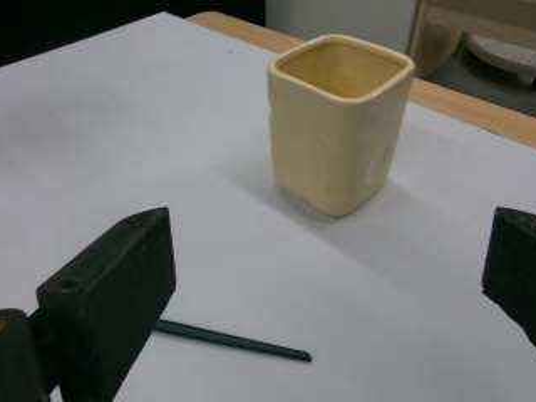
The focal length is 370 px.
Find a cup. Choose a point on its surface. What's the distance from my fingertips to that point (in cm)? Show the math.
Where the fingertips would meet: pixel (324, 222), depth: about 11.2 cm
Cup: pixel (339, 79), depth: about 29.5 cm
Forward = object depth - fingertip depth = 29.5 - 11.2 = 18.3 cm
Right of the fingertips: about 2.6 cm
Down from the fingertips: about -10.5 cm
Straight-line distance = sqrt(forward^2 + right^2 + down^2) = sqrt(18.3^2 + 2.6^2 + (-10.5)^2) = 21.3 cm
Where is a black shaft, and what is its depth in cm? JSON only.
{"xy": [201, 334], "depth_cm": 22.1}
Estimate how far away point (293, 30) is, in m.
1.67
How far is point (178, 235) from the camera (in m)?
0.28
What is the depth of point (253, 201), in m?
0.30
